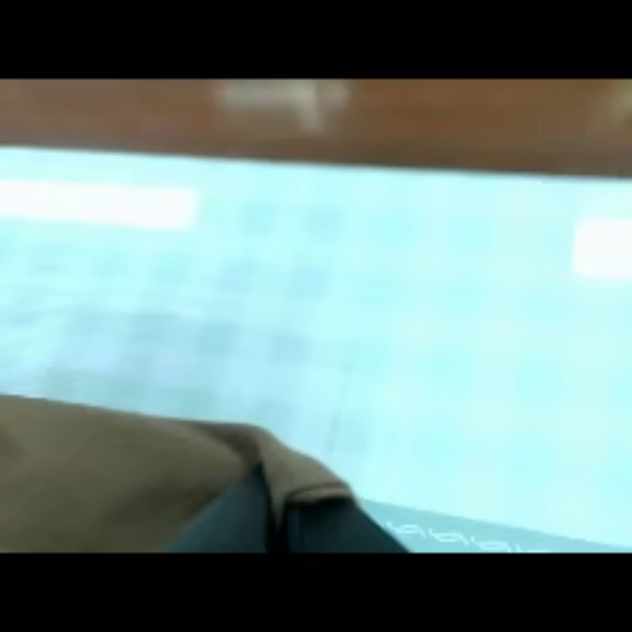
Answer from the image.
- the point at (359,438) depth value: 60 centimetres
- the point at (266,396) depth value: 64 centimetres
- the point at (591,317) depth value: 61 centimetres
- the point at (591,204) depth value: 66 centimetres
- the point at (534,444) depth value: 57 centimetres
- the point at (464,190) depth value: 70 centimetres
